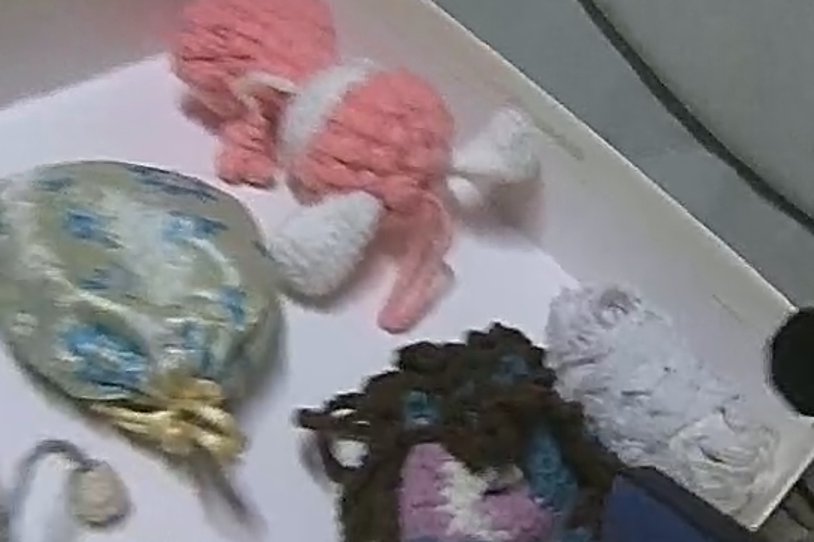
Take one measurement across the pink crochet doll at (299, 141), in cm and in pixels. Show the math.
Actual span: about 10.8 cm
Endpoints: (176, 70), (453, 230)
Apparent span = sqrt((453 - 176)^2 + (230 - 70)^2) = 320 px
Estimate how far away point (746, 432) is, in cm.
28.6
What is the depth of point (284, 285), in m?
0.343
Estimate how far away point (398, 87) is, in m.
0.340
